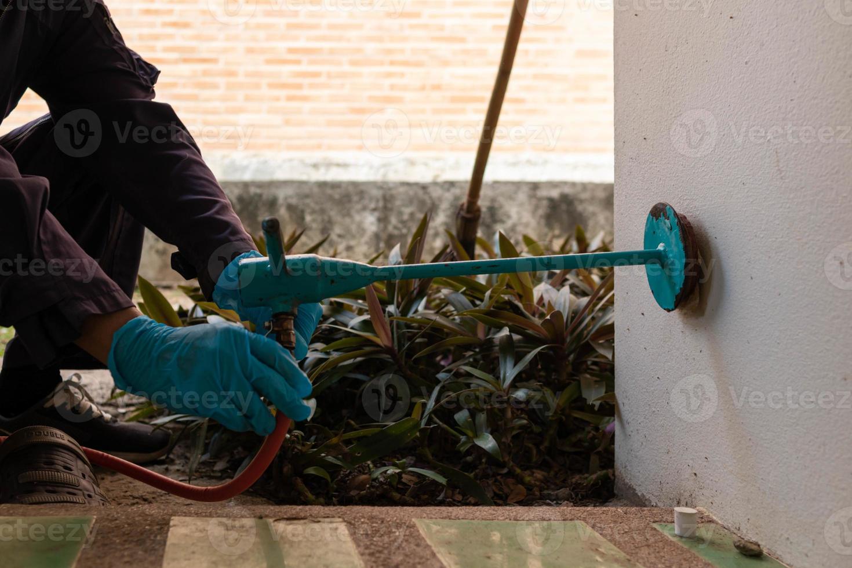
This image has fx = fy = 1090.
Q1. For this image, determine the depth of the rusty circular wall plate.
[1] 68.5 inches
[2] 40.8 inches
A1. 2

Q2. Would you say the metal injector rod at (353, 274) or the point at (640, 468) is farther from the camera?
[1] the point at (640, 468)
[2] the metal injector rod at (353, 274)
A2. 1

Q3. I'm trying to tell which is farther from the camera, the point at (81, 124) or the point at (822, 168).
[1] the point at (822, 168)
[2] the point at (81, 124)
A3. 2

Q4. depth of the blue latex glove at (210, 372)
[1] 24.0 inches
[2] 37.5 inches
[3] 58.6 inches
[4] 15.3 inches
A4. 2

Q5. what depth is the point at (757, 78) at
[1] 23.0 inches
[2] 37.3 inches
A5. 2

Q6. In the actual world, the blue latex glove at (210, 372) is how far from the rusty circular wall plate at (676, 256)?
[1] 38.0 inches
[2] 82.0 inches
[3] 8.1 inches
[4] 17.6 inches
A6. 4

